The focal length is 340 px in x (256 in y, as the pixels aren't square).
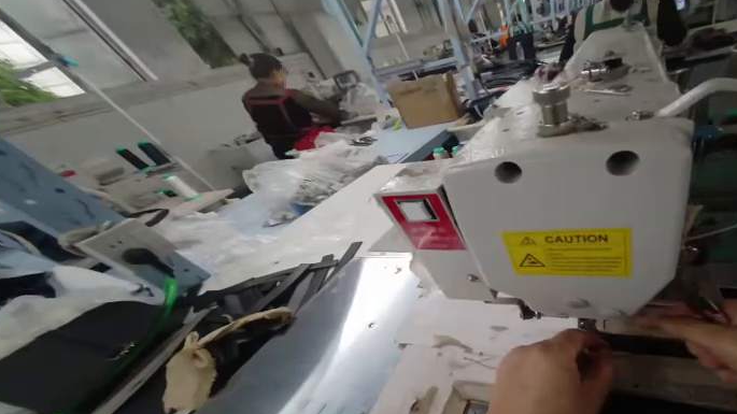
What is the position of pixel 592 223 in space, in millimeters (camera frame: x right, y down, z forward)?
(100, 7, 137)

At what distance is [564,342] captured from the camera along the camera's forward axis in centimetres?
19.3

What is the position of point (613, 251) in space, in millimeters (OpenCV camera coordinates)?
(115, 25, 137)

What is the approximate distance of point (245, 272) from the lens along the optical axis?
748mm

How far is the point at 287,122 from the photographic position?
2.817m

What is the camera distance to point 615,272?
0.472 feet

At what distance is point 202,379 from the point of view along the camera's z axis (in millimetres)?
426

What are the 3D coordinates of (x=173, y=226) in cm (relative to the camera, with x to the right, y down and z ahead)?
(-54.7, 9.4, 125.9)

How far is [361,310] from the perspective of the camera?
1.921m

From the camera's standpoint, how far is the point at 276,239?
850 mm

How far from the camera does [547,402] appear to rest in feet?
0.543

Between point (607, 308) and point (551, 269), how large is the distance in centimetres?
5.7

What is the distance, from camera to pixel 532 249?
164 mm
